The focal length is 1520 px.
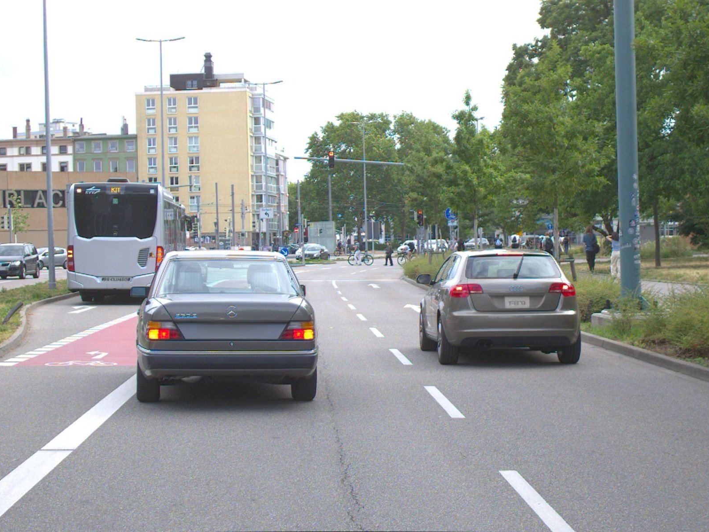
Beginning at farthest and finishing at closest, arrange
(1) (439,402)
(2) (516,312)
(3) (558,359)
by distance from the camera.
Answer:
(3) (558,359), (2) (516,312), (1) (439,402)

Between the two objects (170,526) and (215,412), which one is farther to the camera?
(215,412)

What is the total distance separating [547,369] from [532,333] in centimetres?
65

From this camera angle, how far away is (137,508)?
8.65m

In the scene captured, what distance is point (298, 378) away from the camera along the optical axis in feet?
43.4

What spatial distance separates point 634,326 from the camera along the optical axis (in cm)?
2286

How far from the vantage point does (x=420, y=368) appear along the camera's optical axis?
18390 mm

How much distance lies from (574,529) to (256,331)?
560 centimetres

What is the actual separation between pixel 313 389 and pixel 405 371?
13.2ft

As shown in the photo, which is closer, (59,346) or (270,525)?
(270,525)

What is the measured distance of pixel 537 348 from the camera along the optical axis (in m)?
18.2

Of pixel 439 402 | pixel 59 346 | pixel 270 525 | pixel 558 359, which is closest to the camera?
pixel 270 525

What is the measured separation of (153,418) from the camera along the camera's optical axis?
13032 mm

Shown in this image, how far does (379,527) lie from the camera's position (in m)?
8.19

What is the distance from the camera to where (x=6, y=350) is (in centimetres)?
1946

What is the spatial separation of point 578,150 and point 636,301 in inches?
344

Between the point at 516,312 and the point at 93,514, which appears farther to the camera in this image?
the point at 516,312

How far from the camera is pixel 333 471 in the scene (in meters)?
10.1

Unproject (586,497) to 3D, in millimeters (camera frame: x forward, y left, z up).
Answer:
(9034, -1380, -1362)

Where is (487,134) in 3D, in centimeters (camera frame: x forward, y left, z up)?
(4519, -394, 388)

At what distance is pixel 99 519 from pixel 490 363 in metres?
11.1

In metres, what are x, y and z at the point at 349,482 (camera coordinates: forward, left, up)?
(9.65, 0.03, -1.37)

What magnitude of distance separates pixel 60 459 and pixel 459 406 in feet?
15.0
